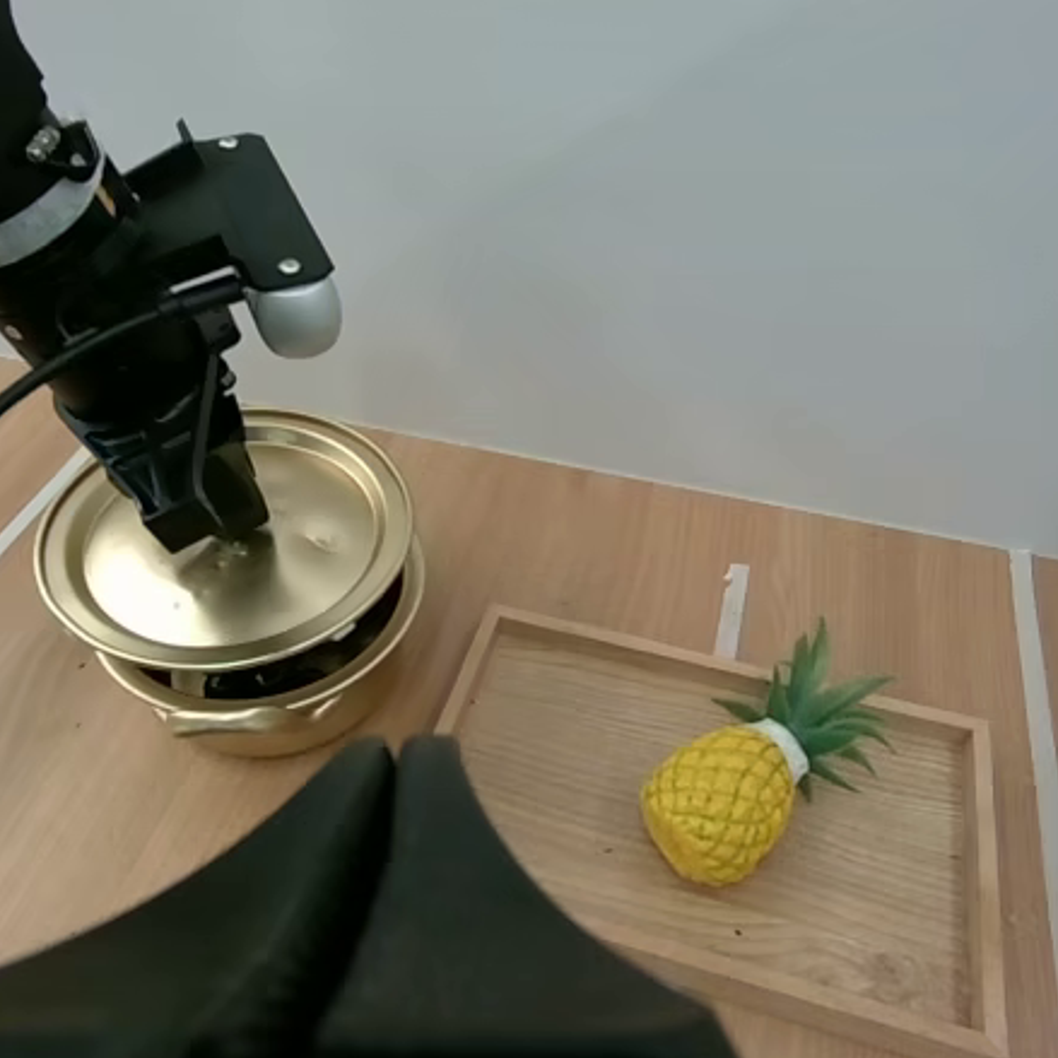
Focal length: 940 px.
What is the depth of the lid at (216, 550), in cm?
42.2
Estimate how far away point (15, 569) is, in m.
0.57
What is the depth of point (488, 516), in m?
0.60
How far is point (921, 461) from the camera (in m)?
0.55
